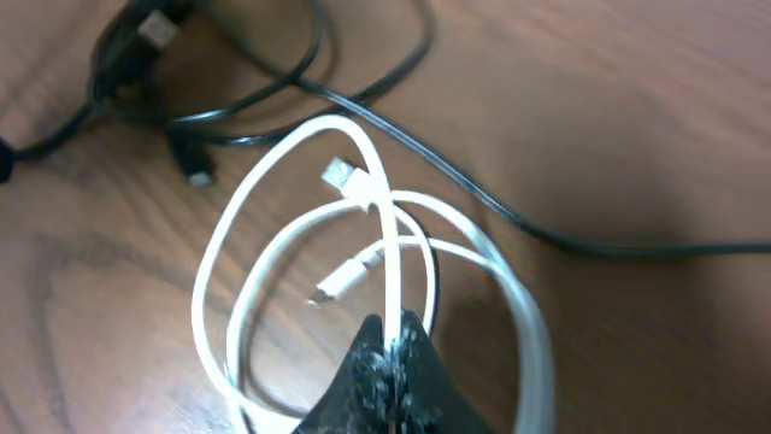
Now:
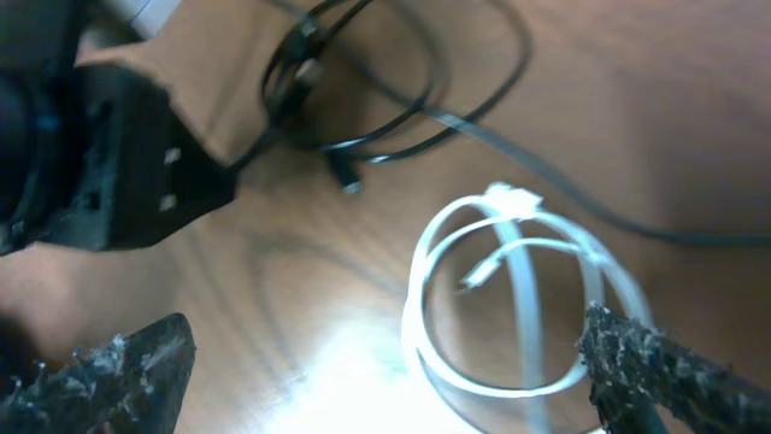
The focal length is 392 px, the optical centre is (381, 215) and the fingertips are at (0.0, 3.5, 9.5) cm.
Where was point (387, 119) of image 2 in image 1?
[250, 90]
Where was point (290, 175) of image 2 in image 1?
[117, 162]
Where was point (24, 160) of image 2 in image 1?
out of view
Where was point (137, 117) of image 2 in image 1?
out of view
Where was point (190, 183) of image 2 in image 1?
out of view
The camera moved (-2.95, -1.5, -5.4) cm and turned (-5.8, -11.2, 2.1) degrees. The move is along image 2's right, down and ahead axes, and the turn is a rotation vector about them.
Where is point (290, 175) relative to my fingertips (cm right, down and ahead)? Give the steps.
In image 1: (117, 162)
Lens distortion: small
Corrected for the turn = (117, 162) rotated by (5.8, 11.2, -2.1) degrees = (211, 136)
Disparity in x = 211 - 290 = -79 px
Pixels from centre = 211 - 381 = -170 px
Depth = (focal length × move right - pixels from centre × move ahead) / disparity = (392 × (-2.95) - (-170) × (-5.4)) / (-79) = (-1156.4 - 918) / (-79) = -2074.4 / (-79) = 26.3 cm
Right of the camera = (x - centre x) × depth / focal length = (290 - 381) × 26.3 / 392 = -6.1 cm
Down from the camera = (y - centre y) × depth / focal length = (175 - 215) × 26.3 / 392 = -2.7 cm
From the fingertips = (right, down, depth) - fingertips = (-6.1, -2.7, 26.3) - (0.0, 3.5, 9.5) = (-6.1, -6.2, 16.8) cm
Between the fingers? no
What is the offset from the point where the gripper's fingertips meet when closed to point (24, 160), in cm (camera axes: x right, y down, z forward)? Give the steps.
In image 1: out of view, so can't triangulate
Depth ≈ 12.1 cm
Right of the camera ≈ -11.2 cm
Down from the camera ≈ -1.7 cm
From the fingertips = (right, down, depth) - fingertips = (-11.2, -1.7, 12.1) - (0.0, 3.5, 9.5) = (-11.2, -5.2, 2.6) cm
Between the fingers? no
